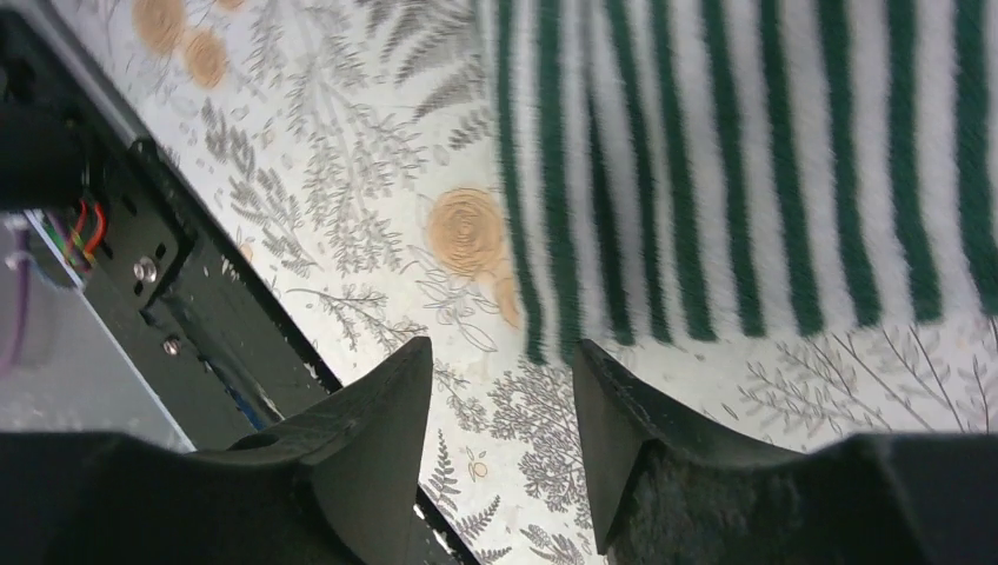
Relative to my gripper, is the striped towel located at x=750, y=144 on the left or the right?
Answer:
right
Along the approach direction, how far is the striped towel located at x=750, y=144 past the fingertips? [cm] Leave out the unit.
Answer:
5.8
